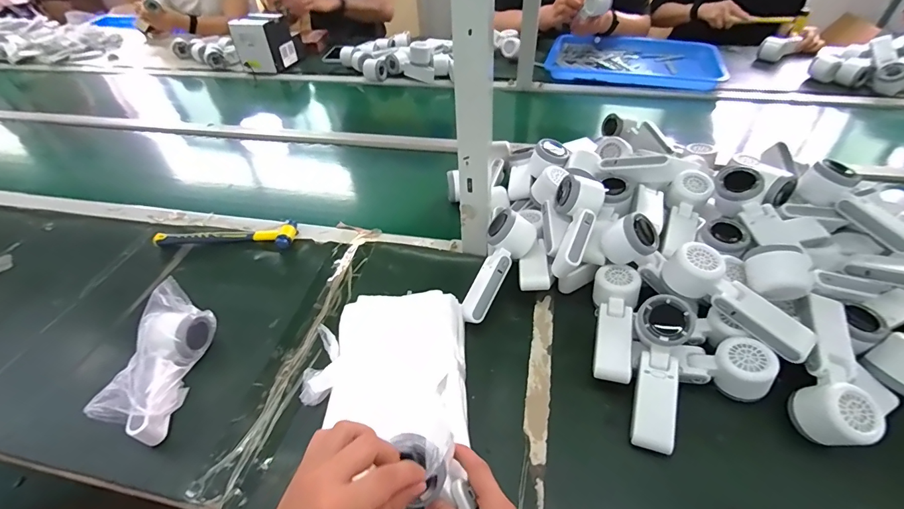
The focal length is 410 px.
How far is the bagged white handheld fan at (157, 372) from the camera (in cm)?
50.3
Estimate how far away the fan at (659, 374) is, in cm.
46.4
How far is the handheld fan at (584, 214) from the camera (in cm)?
57.1
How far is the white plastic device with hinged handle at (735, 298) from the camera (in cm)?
48.3
